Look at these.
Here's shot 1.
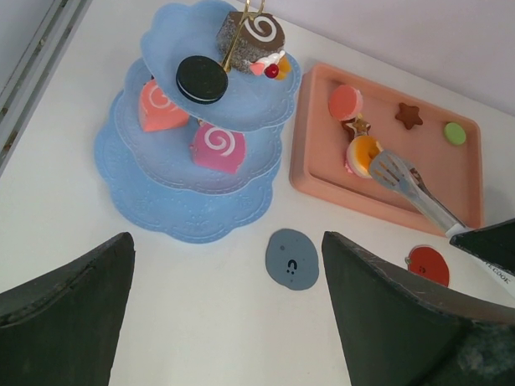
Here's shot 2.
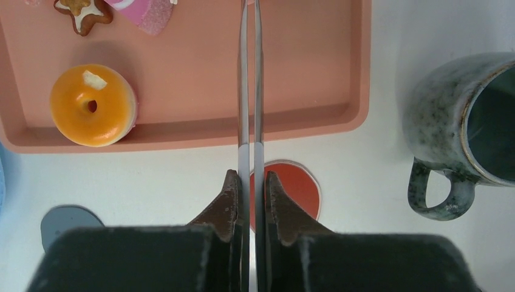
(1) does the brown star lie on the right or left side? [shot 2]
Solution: Left
